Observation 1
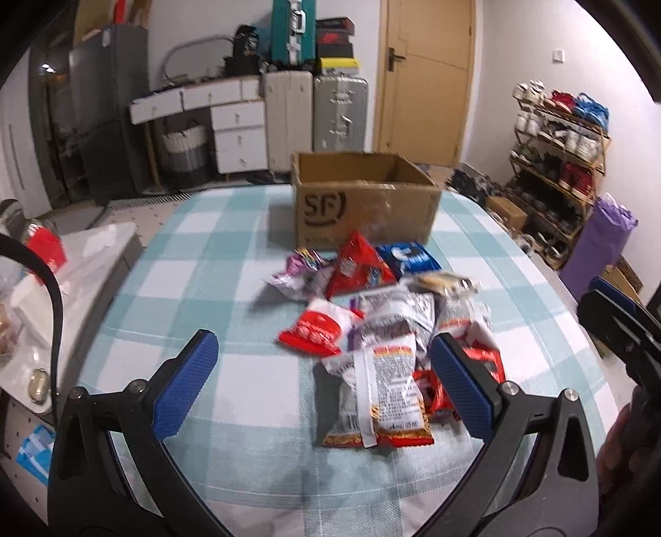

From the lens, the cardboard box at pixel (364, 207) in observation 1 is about 0.399 metres away.
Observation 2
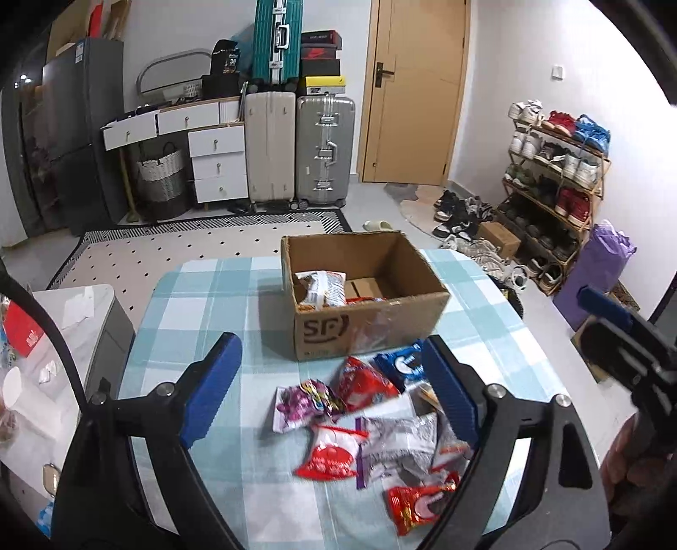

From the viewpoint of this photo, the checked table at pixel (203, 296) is 0.500 metres away.
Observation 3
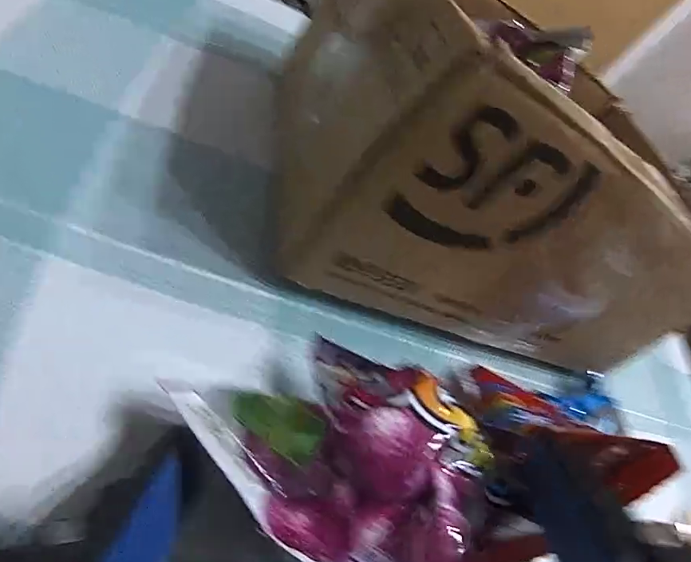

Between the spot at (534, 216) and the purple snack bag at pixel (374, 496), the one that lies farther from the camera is the spot at (534, 216).
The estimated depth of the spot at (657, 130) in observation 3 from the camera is 2.083 metres.
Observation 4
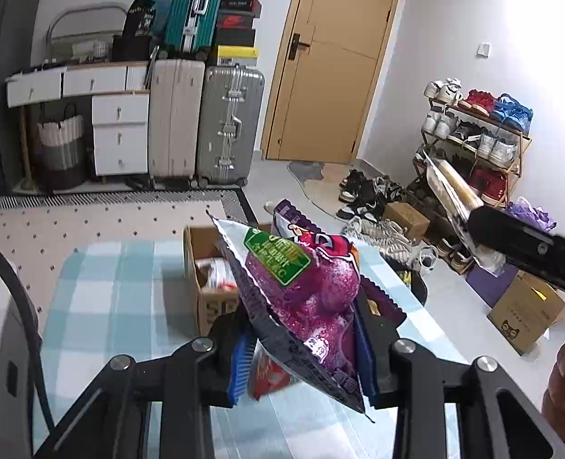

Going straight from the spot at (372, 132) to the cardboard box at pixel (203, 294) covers 2.901 metres.
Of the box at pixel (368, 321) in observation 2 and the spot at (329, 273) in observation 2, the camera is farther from the spot at (329, 273) in observation 2.
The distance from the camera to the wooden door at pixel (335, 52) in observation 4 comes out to 2.257 metres.
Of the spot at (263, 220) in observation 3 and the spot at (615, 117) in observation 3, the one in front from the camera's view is the spot at (263, 220) in observation 3.
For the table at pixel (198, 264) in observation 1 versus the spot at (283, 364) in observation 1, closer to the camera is the spot at (283, 364) in observation 1.
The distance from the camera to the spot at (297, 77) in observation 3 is 0.259 metres.
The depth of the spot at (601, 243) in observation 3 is 0.184 metres.
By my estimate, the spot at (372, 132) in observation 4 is 2.870 metres from the camera.
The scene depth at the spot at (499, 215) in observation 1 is 1.487 metres.
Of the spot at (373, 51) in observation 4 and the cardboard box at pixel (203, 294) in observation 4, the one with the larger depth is the spot at (373, 51) in observation 4.
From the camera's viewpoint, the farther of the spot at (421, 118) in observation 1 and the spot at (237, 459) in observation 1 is the spot at (421, 118) in observation 1.
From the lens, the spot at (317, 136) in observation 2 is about 1.576 metres away.
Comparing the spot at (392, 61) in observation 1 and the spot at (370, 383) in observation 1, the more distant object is the spot at (392, 61) in observation 1.
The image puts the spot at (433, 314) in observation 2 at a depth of 0.388 metres.
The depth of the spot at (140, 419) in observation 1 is 0.049 metres.
